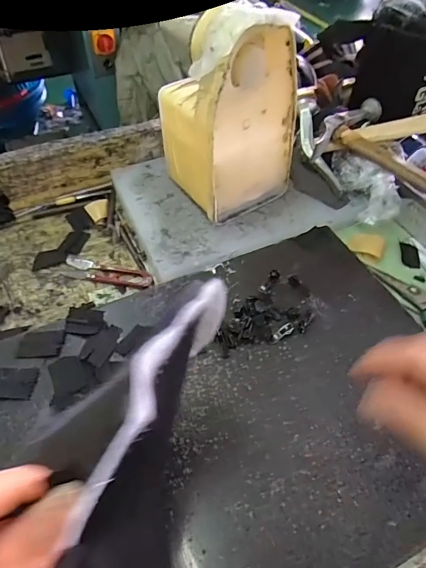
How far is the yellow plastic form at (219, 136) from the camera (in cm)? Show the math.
Endpoints: (250, 27), (249, 209)
Physical size ≈ 20.6 cm
Size in pixels = √((250 − 249)² + (209 − 27)²) = 182 px
Focal length ≈ 410 px
Depth = focal length × physical size / size in pixels = 410 × 20.6 / 182 = 46.4 cm
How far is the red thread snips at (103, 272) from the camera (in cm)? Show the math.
Endpoints: (67, 265), (153, 282)
Physical size ≈ 10.2 cm
Size in pixels = √((153 − 67)² + (282 − 265)²) = 88 px
Depth = focal length × physical size / size in pixels = 410 × 10.2 / 88 = 47.5 cm
